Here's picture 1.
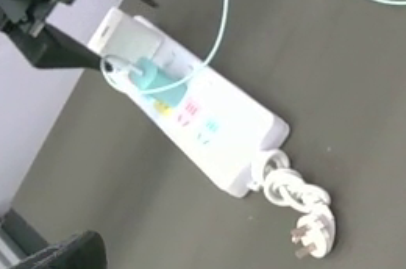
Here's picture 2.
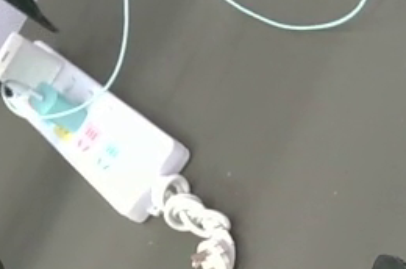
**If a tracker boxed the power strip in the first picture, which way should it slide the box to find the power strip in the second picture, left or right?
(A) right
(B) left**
B

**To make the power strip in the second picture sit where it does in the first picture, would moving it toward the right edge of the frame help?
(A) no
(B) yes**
B

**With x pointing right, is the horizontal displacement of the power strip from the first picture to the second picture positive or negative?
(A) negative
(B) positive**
A

